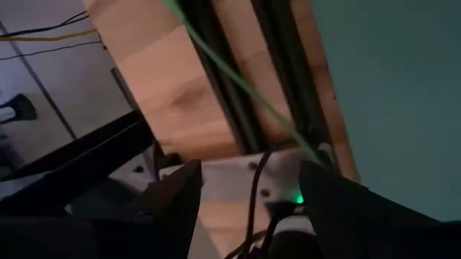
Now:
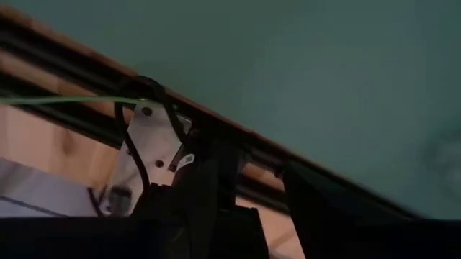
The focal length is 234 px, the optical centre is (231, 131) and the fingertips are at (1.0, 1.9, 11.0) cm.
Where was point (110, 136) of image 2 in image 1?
[246, 128]
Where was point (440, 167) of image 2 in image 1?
out of view
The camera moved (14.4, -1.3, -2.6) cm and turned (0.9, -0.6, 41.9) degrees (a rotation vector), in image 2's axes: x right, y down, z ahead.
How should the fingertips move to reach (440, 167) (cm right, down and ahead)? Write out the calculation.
Same point in image 1: out of view, so can't triangulate
Depth by eye ~ 24.7 cm
Right of the camera ~ 22.3 cm
Down from the camera ~ 3.8 cm
From the fingertips = (right, down, depth) - fingertips = (22.3, 3.8, 24.7) - (1.0, 1.9, 11.0) = (21.3, 1.9, 13.7) cm
If I closed now, would that point be between the fingertips? no
